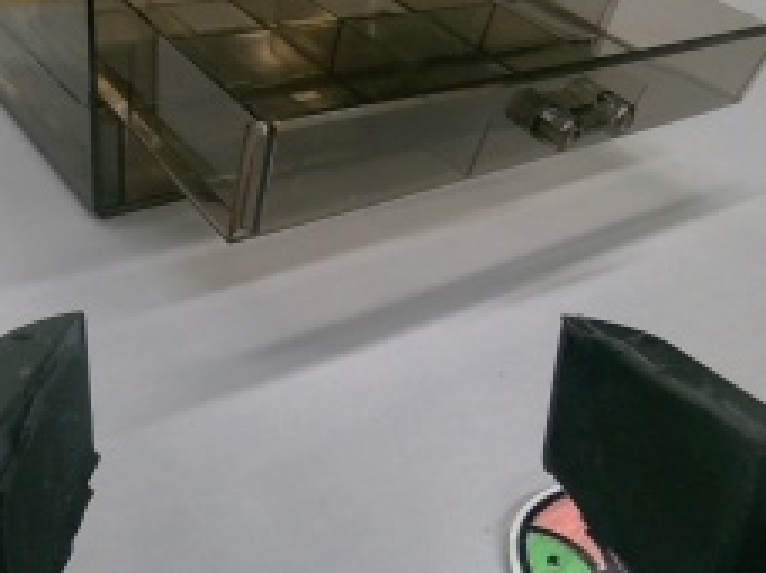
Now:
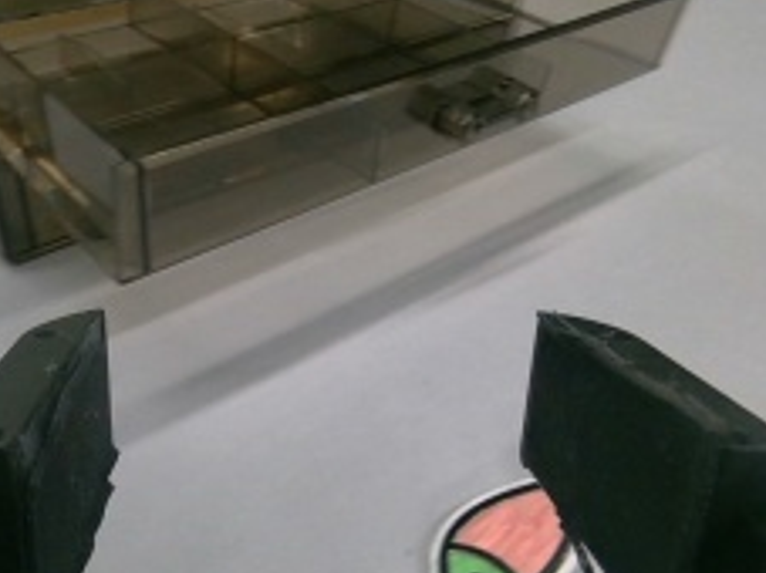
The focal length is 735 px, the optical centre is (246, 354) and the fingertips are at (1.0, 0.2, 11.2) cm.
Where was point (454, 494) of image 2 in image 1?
[533, 480]
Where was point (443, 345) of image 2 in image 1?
[519, 342]
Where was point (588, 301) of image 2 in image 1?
[656, 317]
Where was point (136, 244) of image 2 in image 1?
[253, 204]
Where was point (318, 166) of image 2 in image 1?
[417, 156]
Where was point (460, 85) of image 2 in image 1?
[561, 93]
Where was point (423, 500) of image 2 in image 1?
[502, 483]
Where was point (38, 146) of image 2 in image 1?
[144, 104]
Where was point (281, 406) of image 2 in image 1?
[361, 381]
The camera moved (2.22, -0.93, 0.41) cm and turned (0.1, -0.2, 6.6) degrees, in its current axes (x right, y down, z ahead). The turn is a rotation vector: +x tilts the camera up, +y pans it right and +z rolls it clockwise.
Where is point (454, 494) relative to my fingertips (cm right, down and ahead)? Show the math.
In image 1: (533, 480)
Lens distortion: small
With the camera's turn undone = (533, 480) rotated by (-0.1, 0.2, -6.6) degrees = (549, 447)
Shift in x = 549 - 454 = 95 px
Pixels from centre = 549 - 246 = 303 px
Depth = (focal length * move right - pixels from centre * move ahead) / shift = (735 * 2.22 - 303 * 0.41) / 95 = (1631.7 - 124.23) / 95 = 1507.47 / 95 = 15.9 cm
Right of the camera = (x - centre x) * depth / focal length = (454 - 246) * 15.9 / 735 = 4.5 cm
Down from the camera = (y - centre y) * depth / focal length = (494 - 354) * 15.9 / 735 = 3.0 cm
From the fingertips = (right, down, depth) - fingertips = (4.5, 3.0, 15.9) - (1.0, 0.2, 11.2) = (3.5, 2.8, 4.7) cm
Between the fingers? no
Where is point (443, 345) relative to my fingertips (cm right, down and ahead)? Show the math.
In image 1: (519, 342)
Lens distortion: small
With the camera's turn undone = (519, 342) rotated by (-0.1, 0.2, -6.6) degrees = (519, 312)
Shift in x = 519 - 443 = 76 px
Pixels from centre = 519 - 246 = 273 px
Depth = (focal length * move right - pixels from centre * move ahead) / shift = (735 * 2.22 - 273 * 0.41) / 76 = (1631.7 - 111.93) / 76 = 1519.77 / 76 = 20.0 cm
Right of the camera = (x - centre x) * depth / focal length = (443 - 246) * 20.0 / 735 = 5.4 cm
Down from the camera = (y - centre y) * depth / focal length = (345 - 354) * 20.0 / 735 = -0.2 cm
From the fingertips = (right, down, depth) - fingertips = (5.4, -0.2, 20.0) - (1.0, 0.2, 11.2) = (4.4, -0.4, 8.8) cm
Between the fingers? no
